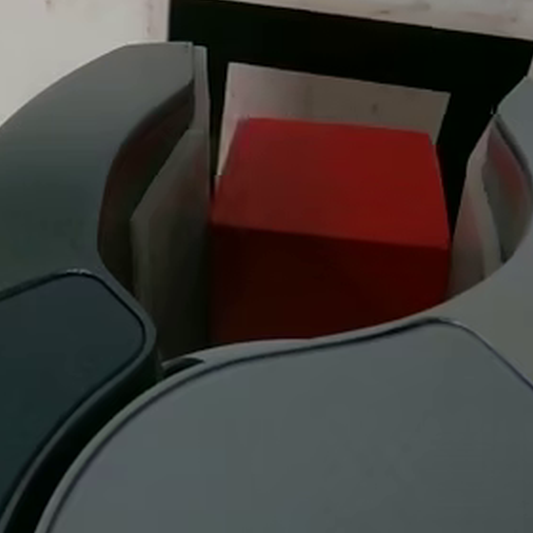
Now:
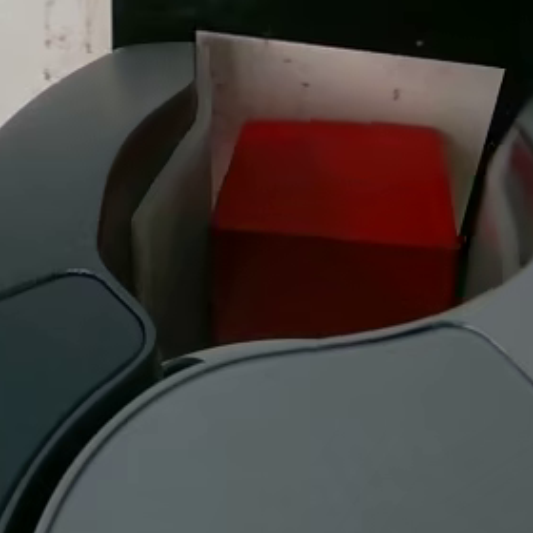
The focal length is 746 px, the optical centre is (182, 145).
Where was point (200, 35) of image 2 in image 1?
[233, 65]
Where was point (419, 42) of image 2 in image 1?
[390, 74]
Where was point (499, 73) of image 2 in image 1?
[447, 96]
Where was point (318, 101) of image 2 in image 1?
[317, 113]
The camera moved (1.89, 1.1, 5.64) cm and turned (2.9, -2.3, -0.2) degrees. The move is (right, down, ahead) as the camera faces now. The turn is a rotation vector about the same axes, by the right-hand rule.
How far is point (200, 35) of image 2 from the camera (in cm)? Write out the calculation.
In image 1: (233, 65)
Lens distortion: small
Without the rotation = (233, 65) rotated by (-2.9, 2.3, 0.2) degrees = (263, 103)
Disparity in y = 103 − 35 = 68 px
Pixels from centre = 103 − 145 = -42 px
Depth = (focal length × move down − pixels from centre × move ahead) ÷ disparity = (746 × 1.1 − (-42) × 5.64) ÷ 68 = (820.6 − (-236.88)) ÷ 68 = 1057.48 ÷ 68 = 15.6 cm
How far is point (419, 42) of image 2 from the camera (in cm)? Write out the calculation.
In image 1: (390, 74)
Lens distortion: small
Without the rotation = (390, 74) rotated by (-2.9, 2.3, 0.2) degrees = (422, 112)
Disparity in y = 112 − 42 = 70 px
Pixels from centre = 112 − 145 = -33 px
Depth = (focal length × move down − pixels from centre × move ahead) ÷ disparity = (746 × 1.1 − (-33) × 5.64) ÷ 70 = (820.6 − (-186.12)) ÷ 70 = 1006.72 ÷ 70 = 14.4 cm
